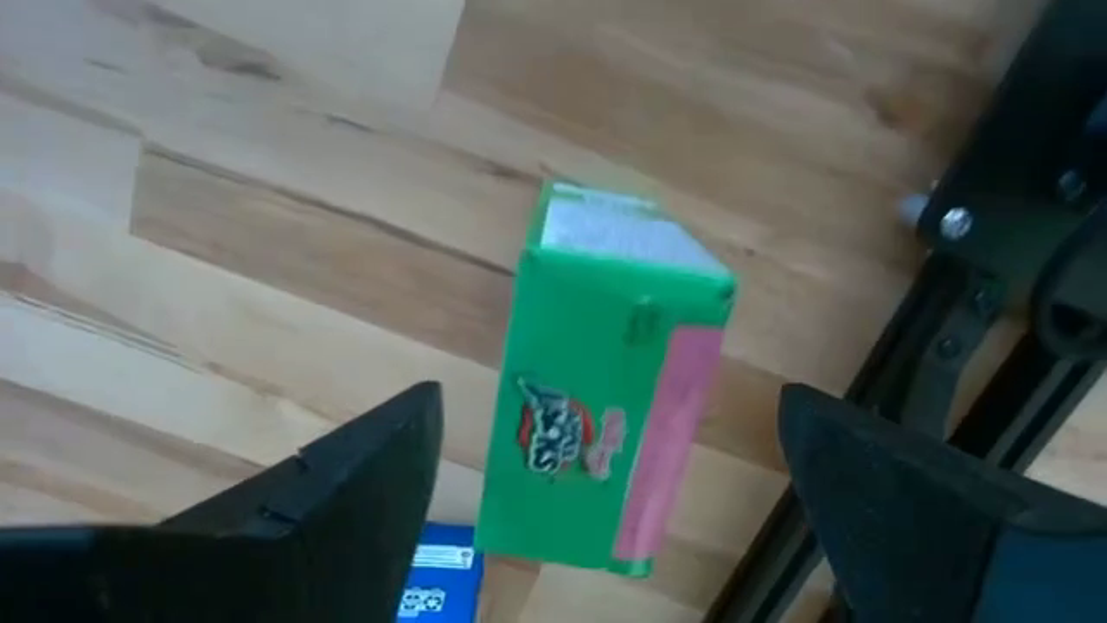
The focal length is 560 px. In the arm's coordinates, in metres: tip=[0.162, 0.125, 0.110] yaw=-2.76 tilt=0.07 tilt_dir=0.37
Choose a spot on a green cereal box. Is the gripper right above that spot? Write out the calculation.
Green cereal box: at (606, 417)
Going straight down, the gripper lands at: (615, 394)
Error right in the image ≈ -0.001 m
Error up in the image ≈ -0.006 m
Image right, in the arm's axes = (cos(yaw), sin(yaw)) = (cos(-2.76), sin(-2.76)) = (-0.928, -0.372)
Image up, in the arm's axes = (-sin(yaw), cos(yaw)) = (0.372, -0.928)
Move = error right × image right + error up × image up = -0.001 × (-0.928, -0.372) + (-0.006) × (0.372, -0.928) = (-0.001, 0.006) m
Target = tip + move = (0.162, 0.125) + (-0.001, 0.006) = (0.161, 0.131) m
Distance to move = √((-0.001)² + 0.006²) = 0.006 m
Lined up (within 0.02 m)? 0.006 < 0.02, so yes
